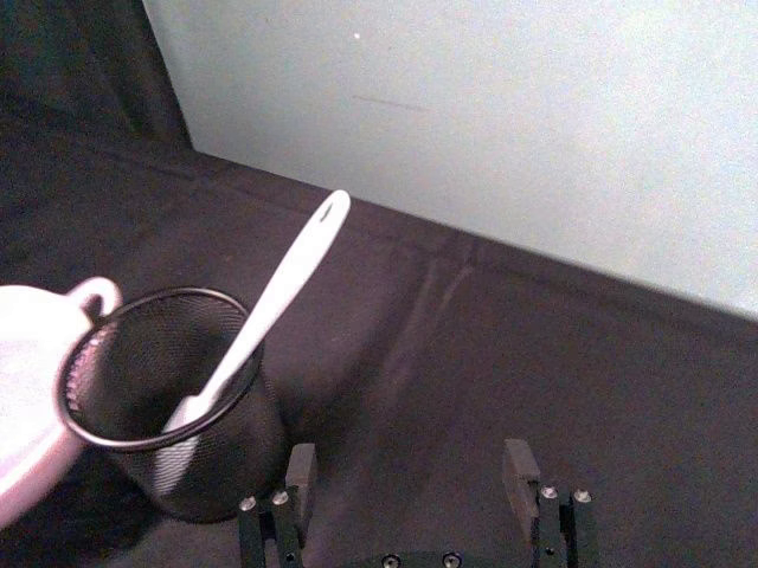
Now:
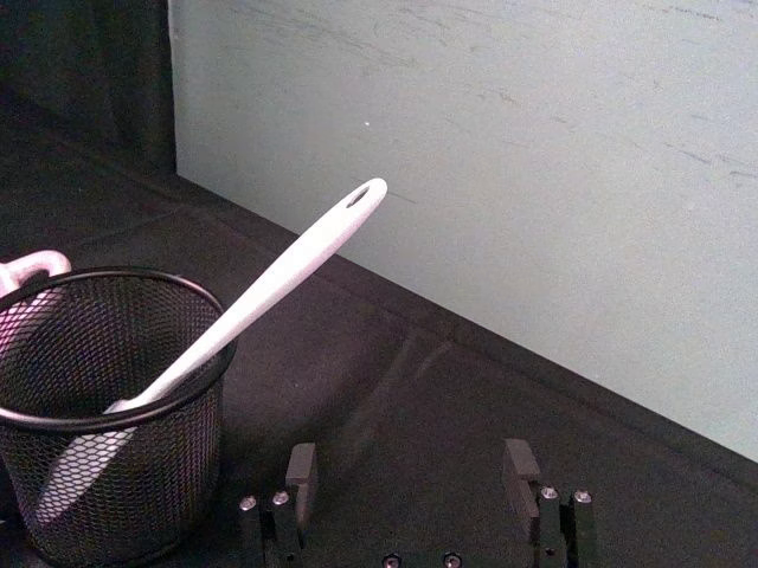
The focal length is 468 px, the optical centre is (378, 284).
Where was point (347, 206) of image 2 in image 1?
[320, 221]
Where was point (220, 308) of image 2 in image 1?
[245, 313]
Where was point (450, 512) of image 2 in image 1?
[482, 426]
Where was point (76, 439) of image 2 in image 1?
[158, 451]
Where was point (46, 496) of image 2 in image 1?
[156, 482]
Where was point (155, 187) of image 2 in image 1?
[170, 168]
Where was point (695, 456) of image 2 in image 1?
[717, 332]
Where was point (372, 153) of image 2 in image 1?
[370, 66]
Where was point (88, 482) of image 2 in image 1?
[180, 471]
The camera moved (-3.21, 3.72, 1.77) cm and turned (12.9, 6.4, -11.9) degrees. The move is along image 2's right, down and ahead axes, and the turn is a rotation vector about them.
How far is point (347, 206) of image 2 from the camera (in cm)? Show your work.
Same point in image 1: (320, 221)
Lens distortion: small
Without the rotation = (320, 221) rotated by (-12.9, -6.4, 11.9) degrees = (270, 310)
Disparity in y = 310 - 206 = 104 px
Pixels from centre = 310 - 284 = 26 px
Depth = (focal length * move down - pixels from centre * move ahead) / disparity = (468 * 3.72 - 26 * 1.77) / 104 = (1740.96 - 46.02) / 104 = 1694.94 / 104 = 16.3 cm
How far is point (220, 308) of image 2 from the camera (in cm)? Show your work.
Same point in image 1: (245, 313)
Lens distortion: small
Without the rotation = (245, 313) rotated by (-12.9, -6.4, 11.9) degrees = (166, 388)
Disparity in y = 388 - 308 = 80 px
Pixels from centre = 388 - 284 = 104 px
Depth = (focal length * move down - pixels from centre * move ahead) / disparity = (468 * 3.72 - 104 * 1.77) / 80 = (1740.96 - 184.08) / 80 = 1556.88 / 80 = 19.5 cm
